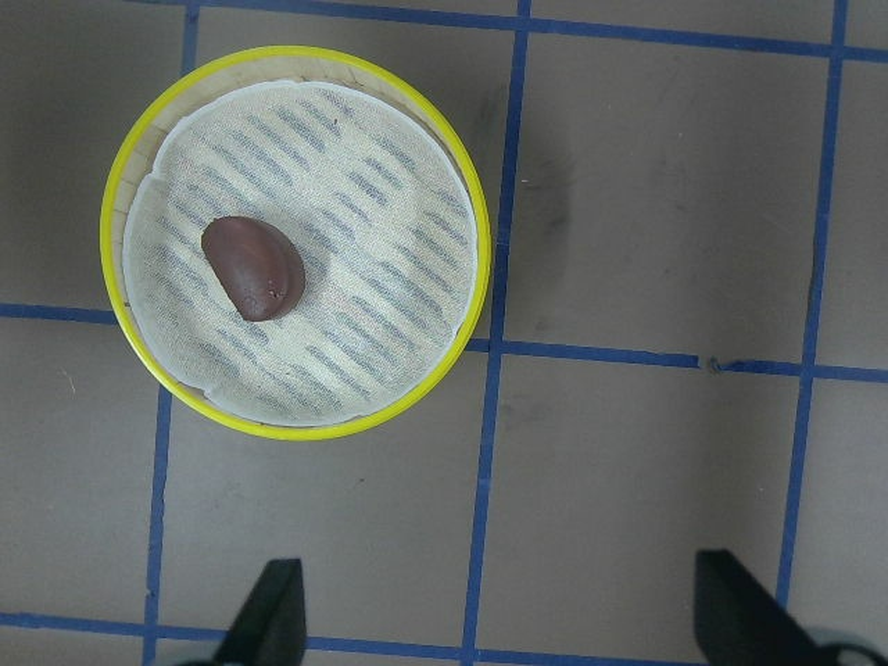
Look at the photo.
If the length of the steamer is found by multiplying the length of the bun by some factor, would a factor smaller than 1 be wrong?
Yes.
In standard image coordinates, is the x value of the bun greater than half the image width?
No.
If someone claimed the steamer is smaller than the bun, would they be in error?
Yes.
Pulling the bun toward the side edge of the photo it's farthest from: right or left?
Right.
